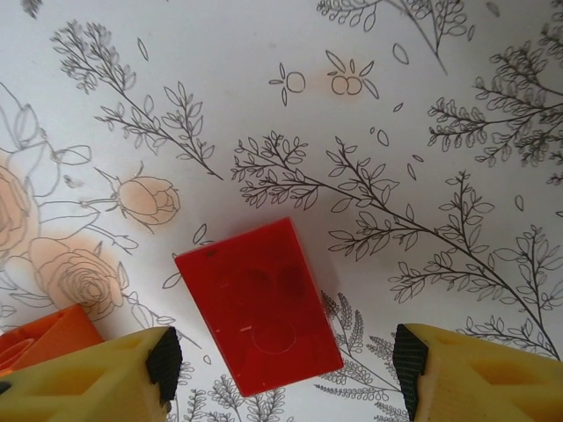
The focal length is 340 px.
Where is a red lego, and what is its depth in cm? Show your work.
Pixel: (251, 285)
Edge pixels: (210, 330), (317, 290)
Apparent size = √((317 − 210)² + (330 − 290)²) = 114 px
Physical size ≈ 3.1 cm
Distance from the camera = focal length × physical size ÷ apparent size = 340 × 3.1 ÷ 114 = 9.2 cm
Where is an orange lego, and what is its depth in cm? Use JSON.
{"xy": [65, 331], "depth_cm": 10.8}
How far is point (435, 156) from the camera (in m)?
0.105
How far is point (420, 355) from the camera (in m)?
0.079
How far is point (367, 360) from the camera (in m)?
0.125
